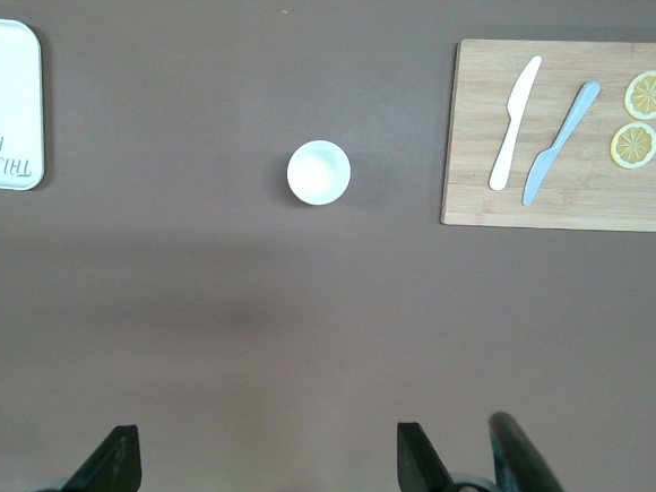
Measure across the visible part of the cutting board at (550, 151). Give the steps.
True span ≈ 23.9 cm
Edges: (548, 227), (553, 40)
Span in pixels = √((553 − 548)² + (227 − 40)²) = 187 px
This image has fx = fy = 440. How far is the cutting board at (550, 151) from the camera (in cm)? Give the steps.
Distance from the camera = focal length × true span ÷ span in pixels = 440 × 23.9 ÷ 187 = 56.2 cm
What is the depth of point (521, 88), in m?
0.561
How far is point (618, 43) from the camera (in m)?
0.550
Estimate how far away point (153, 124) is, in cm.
59.9
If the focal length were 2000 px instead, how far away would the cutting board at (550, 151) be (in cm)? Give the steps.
Distance from the camera = focal length × true span ÷ span in pixels = 2000 × 23.9 ÷ 187 = 255.6 cm
